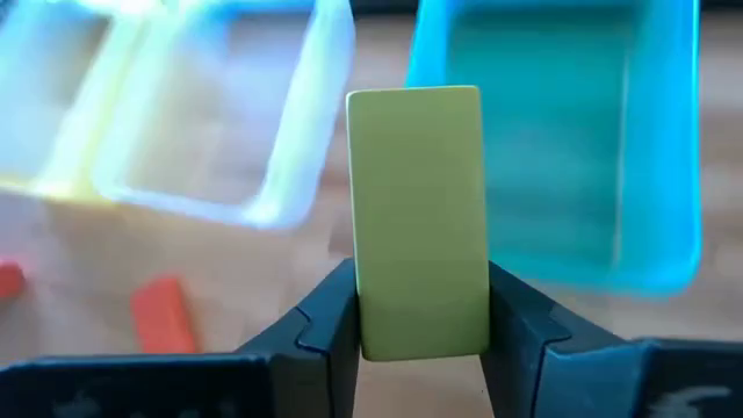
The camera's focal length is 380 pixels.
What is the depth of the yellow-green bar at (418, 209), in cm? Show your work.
Real size ≈ 5.9 cm
Edge pixels: (413, 88), (425, 357)
Apparent size = √((425 - 413)² + (357 - 88)²) = 269 px
Depth = focal length · real size / apparent size = 380 · 5.9 / 269 = 8.3 cm
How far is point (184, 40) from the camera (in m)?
0.32
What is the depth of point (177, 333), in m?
0.25
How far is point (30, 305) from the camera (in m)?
0.31
